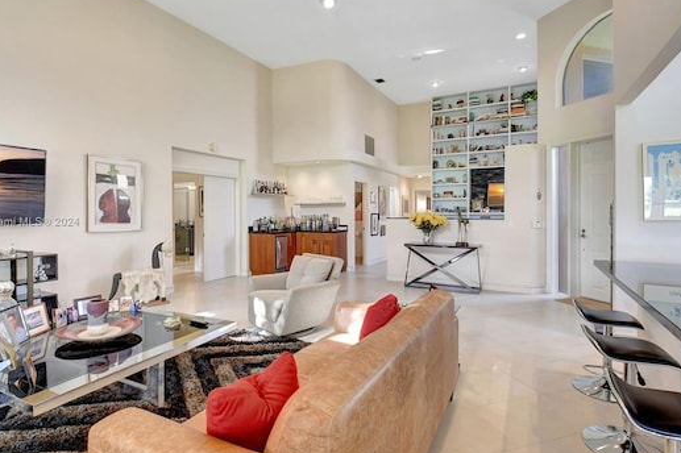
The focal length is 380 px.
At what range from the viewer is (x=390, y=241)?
7082 millimetres

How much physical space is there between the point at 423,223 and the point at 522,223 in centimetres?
151

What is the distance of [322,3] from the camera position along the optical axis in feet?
18.7

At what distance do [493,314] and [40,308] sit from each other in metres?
4.59

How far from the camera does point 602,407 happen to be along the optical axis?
8.34 feet

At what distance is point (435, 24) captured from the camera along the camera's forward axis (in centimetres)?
635

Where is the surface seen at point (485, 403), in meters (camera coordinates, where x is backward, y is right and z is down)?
(-2.59, 0.97, 1.19)

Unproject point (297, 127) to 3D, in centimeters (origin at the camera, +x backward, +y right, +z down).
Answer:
(-826, -96, -219)

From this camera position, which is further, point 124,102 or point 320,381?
point 124,102

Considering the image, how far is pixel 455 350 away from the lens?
2.53 metres

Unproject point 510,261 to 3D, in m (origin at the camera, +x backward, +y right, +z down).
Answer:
(-6.10, 2.70, 0.55)

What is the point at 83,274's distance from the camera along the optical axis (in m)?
4.89

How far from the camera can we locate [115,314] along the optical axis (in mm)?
3046

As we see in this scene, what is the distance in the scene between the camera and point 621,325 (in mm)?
2384

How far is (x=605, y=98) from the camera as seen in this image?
4.94m

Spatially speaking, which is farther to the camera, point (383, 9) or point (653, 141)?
point (383, 9)

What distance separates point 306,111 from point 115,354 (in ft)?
22.1

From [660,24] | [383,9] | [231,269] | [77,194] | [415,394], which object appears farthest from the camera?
[231,269]

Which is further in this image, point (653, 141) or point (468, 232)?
point (468, 232)

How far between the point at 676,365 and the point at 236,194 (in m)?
7.21

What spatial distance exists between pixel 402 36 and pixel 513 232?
155 inches

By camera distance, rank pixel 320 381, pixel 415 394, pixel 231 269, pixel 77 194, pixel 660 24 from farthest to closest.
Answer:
1. pixel 231 269
2. pixel 77 194
3. pixel 660 24
4. pixel 415 394
5. pixel 320 381

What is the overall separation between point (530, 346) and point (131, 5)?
22.0 ft
